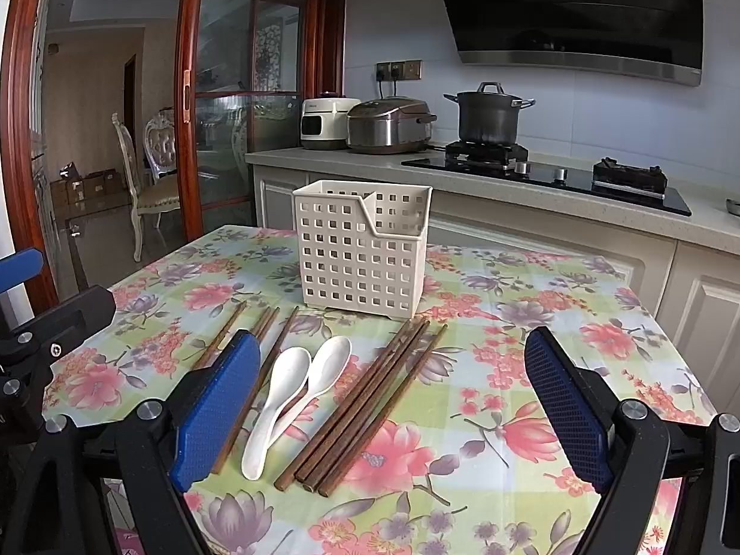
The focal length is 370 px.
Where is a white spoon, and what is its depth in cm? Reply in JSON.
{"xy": [288, 375], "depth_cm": 31.5}
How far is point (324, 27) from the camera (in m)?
1.711
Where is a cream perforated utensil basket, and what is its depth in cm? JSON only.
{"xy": [361, 234], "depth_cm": 40.4}
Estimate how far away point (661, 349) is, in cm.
35.2
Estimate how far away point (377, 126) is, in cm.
128.7
